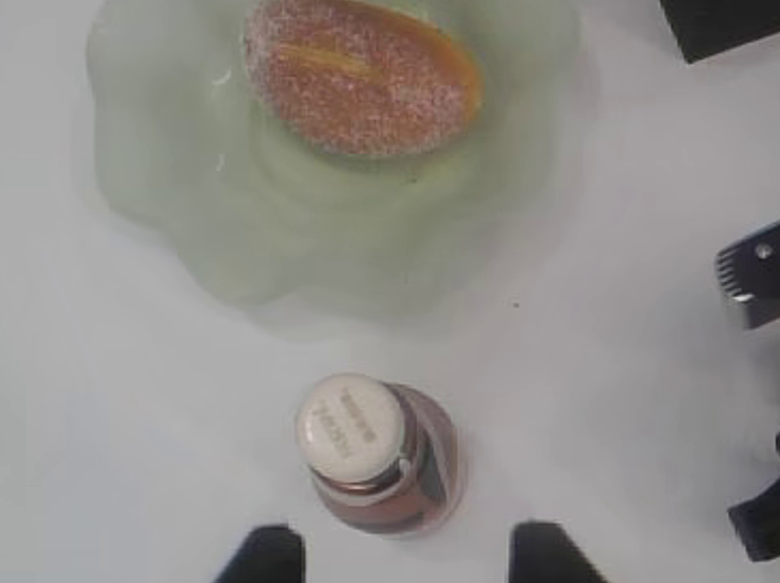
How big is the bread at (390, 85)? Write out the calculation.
True size ≈ 10.7 cm
Edges: (247, 57), (480, 104)
Size in pixels = sqrt((480 - 247)^2 + (104 - 57)^2) = 238 px
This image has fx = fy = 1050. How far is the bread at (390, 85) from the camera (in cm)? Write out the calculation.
Distance from the camera = focal length * true size / size in pixels = 1050 * 10.7 / 238 = 47.2 cm
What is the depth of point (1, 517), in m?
0.487
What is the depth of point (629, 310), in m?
0.475
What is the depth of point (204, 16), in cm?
50.5
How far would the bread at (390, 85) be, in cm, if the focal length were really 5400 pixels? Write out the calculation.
Distance from the camera = focal length * true size / size in pixels = 5400 * 10.7 / 238 = 242.8 cm
